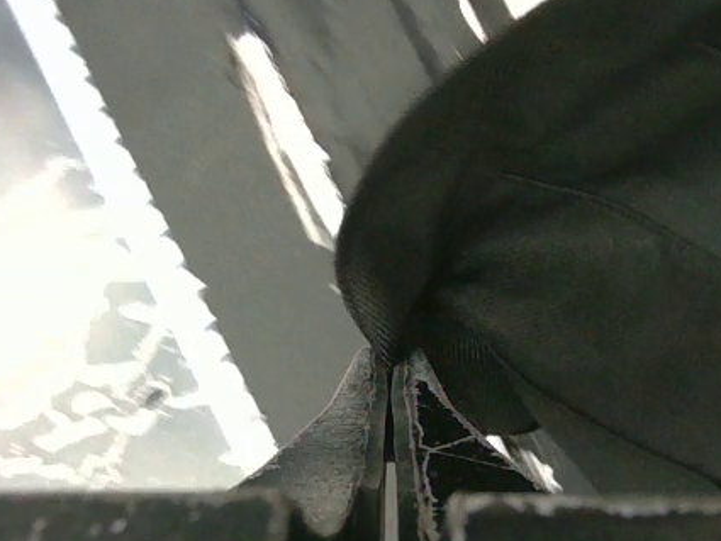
What's the distance to the surface at (x=167, y=99) from the camera position? 23.1 cm
What's the spatial distance between the surface at (x=360, y=231) and the surface at (x=167, y=99)? 9.0 cm
Which one is closer to the lens, the surface at (x=138, y=421) or the surface at (x=470, y=61), in this image? The surface at (x=470, y=61)
Find out if the surface at (x=526, y=416) is farther than 30 cm from the camera
Yes or no? No
Identify whichever of the surface at (x=360, y=231) and the surface at (x=302, y=356) lies farther from the camera. The surface at (x=302, y=356)
Say the depth of the surface at (x=272, y=156). 22.5 cm
